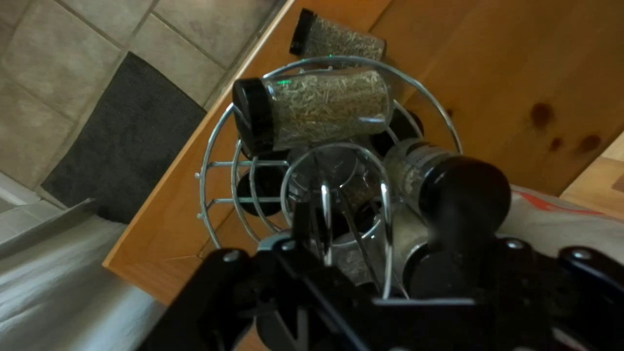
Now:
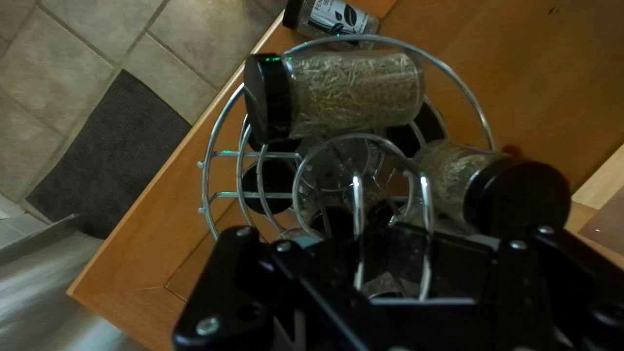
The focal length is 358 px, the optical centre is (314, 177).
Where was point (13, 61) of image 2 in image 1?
[19, 47]
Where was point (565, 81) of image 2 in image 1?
[597, 34]
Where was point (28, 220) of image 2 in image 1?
[44, 206]
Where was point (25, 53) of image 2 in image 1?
[30, 38]
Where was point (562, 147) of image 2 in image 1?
[593, 103]
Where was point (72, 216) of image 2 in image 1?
[87, 201]
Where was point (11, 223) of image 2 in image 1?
[28, 209]
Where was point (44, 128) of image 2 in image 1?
[54, 115]
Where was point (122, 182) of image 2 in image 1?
[134, 165]
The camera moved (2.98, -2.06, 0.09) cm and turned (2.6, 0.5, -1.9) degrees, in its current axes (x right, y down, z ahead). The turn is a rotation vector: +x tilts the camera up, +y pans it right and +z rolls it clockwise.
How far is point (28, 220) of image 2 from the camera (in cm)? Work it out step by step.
In image 1: (44, 206)
Lens distortion: small
Without the rotation = (44, 206) rotated by (-2.6, -0.5, 1.9) degrees = (37, 214)
Disparity in x = 37 - 28 = 9 px, too small to triangulate
Depth by eye ~ 125.1 cm
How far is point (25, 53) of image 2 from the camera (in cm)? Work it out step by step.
In image 1: (30, 38)
Lens distortion: small
Without the rotation = (30, 38) rotated by (-2.6, -0.5, 1.9) degrees = (34, 46)
Disparity in x = 34 - 25 = 9 px, too small to triangulate
Depth by eye ~ 118.4 cm
